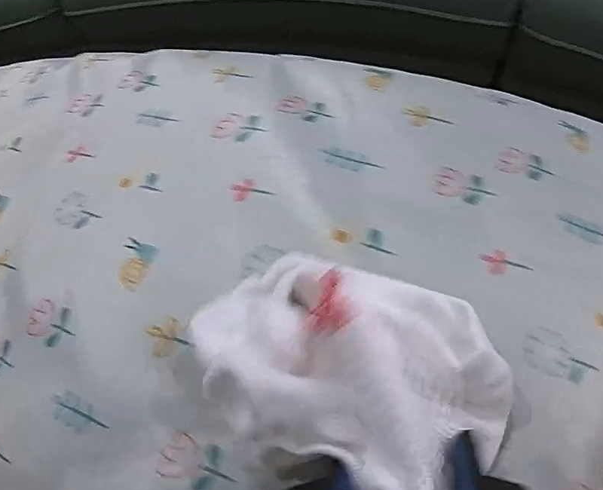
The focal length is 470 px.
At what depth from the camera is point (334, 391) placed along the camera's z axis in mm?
110

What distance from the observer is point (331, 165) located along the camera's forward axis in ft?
0.60

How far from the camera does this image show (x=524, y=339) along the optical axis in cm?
13.4

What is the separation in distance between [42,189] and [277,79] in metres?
0.12

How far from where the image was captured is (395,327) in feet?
0.39

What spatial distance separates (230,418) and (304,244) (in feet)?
0.22

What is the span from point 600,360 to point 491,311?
0.04 metres

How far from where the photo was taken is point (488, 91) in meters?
0.21

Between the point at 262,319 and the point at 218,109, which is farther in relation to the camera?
the point at 218,109

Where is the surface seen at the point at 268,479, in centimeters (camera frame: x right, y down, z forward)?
(-1.1, 6.4, 11.8)

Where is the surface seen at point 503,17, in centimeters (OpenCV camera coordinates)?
(23.3, -29.9, 49.7)

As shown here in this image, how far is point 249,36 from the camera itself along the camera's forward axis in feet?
2.03

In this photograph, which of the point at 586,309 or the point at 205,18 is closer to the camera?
the point at 586,309

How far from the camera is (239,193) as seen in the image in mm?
178

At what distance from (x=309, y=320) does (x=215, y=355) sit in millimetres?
28

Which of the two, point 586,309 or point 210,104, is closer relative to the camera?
point 586,309

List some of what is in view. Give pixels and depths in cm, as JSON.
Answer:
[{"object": "crumpled white tissue", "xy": [356, 380], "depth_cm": 10.9}]

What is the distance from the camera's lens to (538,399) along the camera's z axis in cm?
12.2
